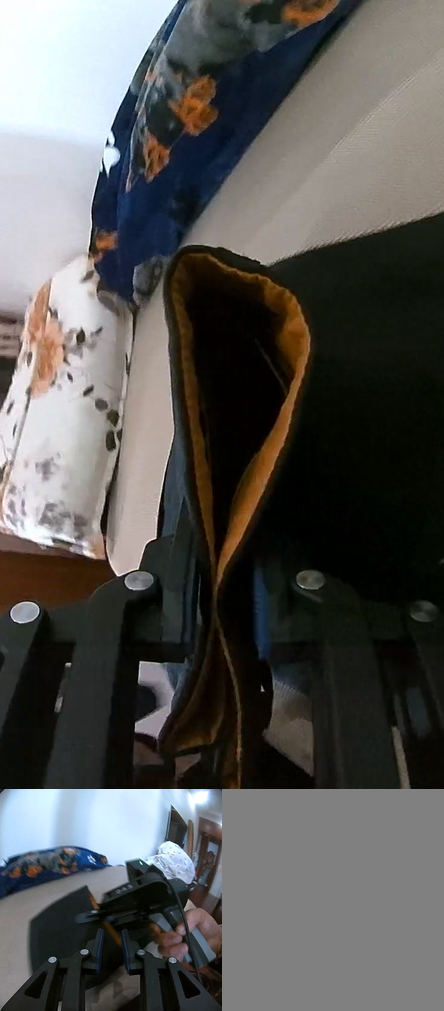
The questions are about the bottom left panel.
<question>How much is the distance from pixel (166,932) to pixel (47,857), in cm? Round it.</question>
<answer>56</answer>
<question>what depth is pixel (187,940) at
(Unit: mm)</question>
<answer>103</answer>
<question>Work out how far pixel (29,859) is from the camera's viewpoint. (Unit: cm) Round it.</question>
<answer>39</answer>
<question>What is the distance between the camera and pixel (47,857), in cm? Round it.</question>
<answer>43</answer>
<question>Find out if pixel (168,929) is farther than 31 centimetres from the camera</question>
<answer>nope</answer>
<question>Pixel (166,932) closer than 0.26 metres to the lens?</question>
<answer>yep</answer>
